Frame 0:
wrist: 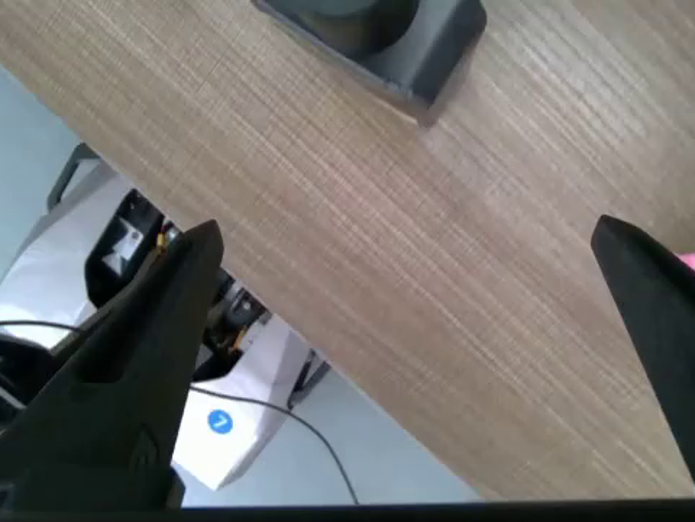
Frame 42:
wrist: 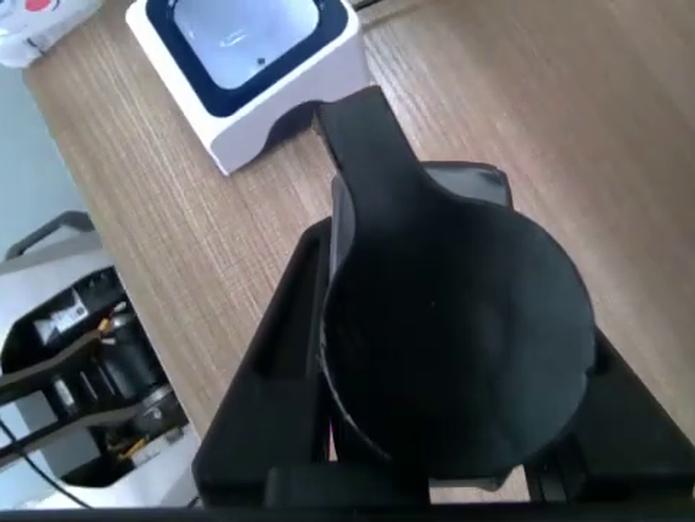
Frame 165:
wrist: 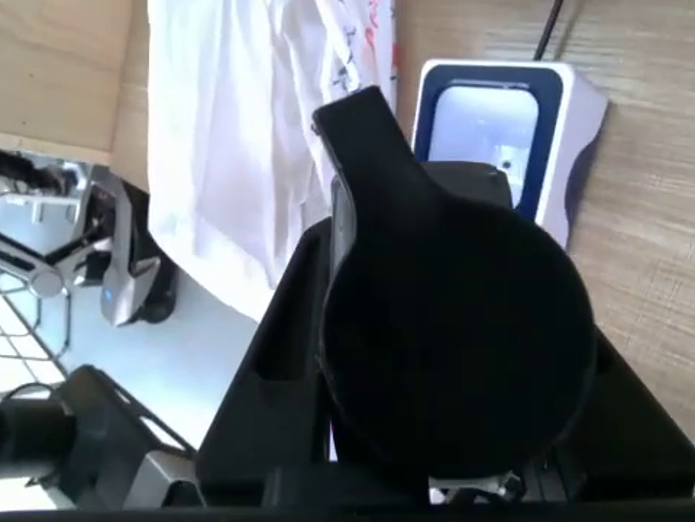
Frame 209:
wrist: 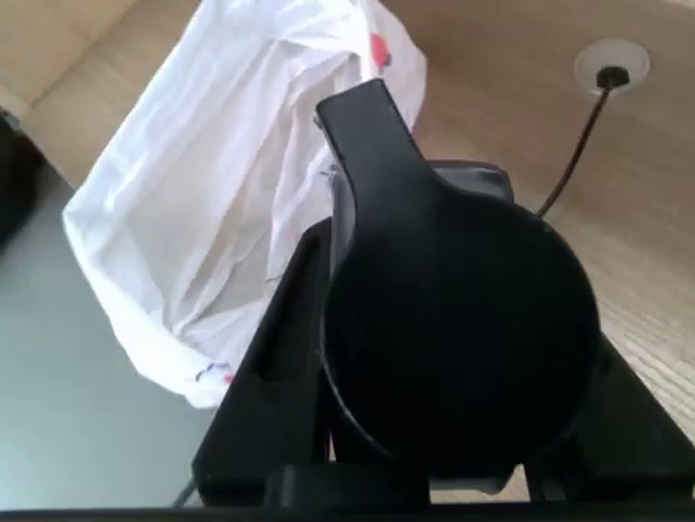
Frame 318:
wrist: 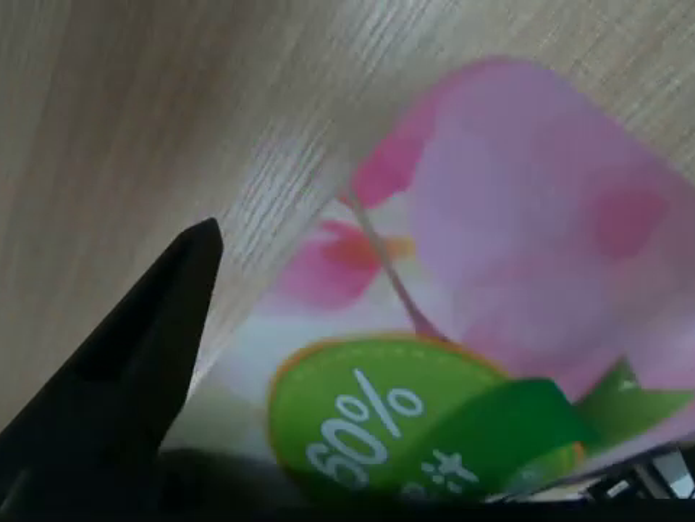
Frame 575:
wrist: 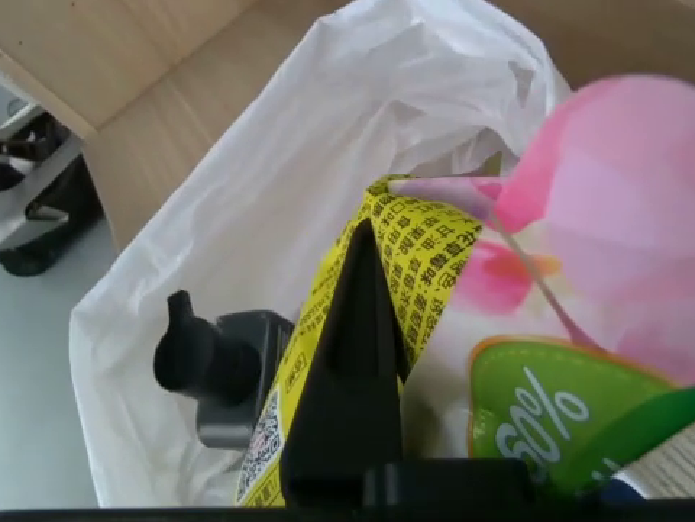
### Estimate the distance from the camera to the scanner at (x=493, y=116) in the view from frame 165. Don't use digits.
Two hundred fifty-two millimetres.

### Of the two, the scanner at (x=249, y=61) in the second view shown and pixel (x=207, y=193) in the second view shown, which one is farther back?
Pixel (x=207, y=193) in the second view shown.

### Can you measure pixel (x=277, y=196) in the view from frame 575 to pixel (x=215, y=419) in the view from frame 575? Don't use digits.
One hundred forty millimetres.

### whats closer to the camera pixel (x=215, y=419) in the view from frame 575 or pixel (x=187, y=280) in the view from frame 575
Pixel (x=215, y=419) in the view from frame 575.

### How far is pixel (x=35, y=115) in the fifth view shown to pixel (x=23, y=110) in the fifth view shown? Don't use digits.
Eight millimetres.

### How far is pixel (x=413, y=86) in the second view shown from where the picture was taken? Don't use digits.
Three hundred millimetres.

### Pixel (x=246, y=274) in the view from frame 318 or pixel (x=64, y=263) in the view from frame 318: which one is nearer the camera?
Pixel (x=246, y=274) in the view from frame 318.

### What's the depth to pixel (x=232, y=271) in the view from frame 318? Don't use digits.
Two hundred sixty-five millimetres.

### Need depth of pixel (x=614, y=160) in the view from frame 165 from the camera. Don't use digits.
Two hundred sixty-nine millimetres.

